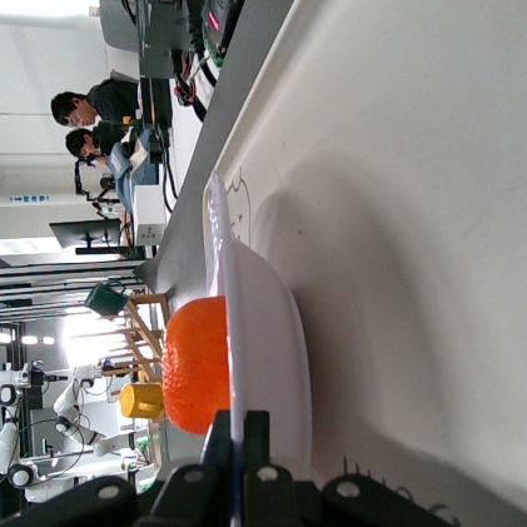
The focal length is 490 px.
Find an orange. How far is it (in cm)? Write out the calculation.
Position in the image: (197, 351)
Edge pixels: (192, 300), (197, 434)
Size in pixels = √((197 − 192)² + (434 − 300)²) = 134 px
Actual size ≈ 6.0 cm
Distance = focal length × actual size / size in pixels = 490 × 6.0 / 134 = 21.9 cm
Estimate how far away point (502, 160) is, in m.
0.106
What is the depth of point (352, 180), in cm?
17.6
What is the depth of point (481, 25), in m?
0.109
